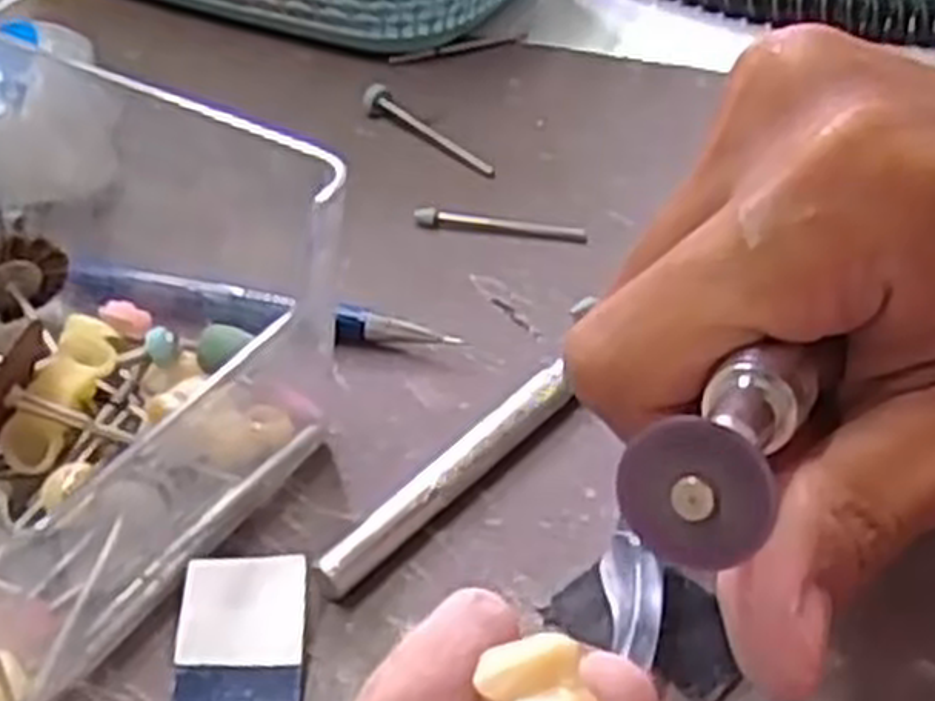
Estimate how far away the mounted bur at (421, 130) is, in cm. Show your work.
Edge pixels: (367, 88), (491, 179)
True span ≈ 4.2 cm
Span in the image = √((491 − 367)² + (179 − 88)²) = 154 px
Focal length ≈ 1220 px
Distance = focal length × true span ÷ span in the image = 1220 × 4.2 ÷ 154 = 33.3 cm
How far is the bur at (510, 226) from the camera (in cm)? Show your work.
Edge pixels: (414, 217), (587, 235)
True span ≈ 4.3 cm
Span in the image = √((587 − 414)² + (235 − 217)²) = 174 px
Distance = focal length × true span ÷ span in the image = 1220 × 4.3 ÷ 174 = 30.1 cm
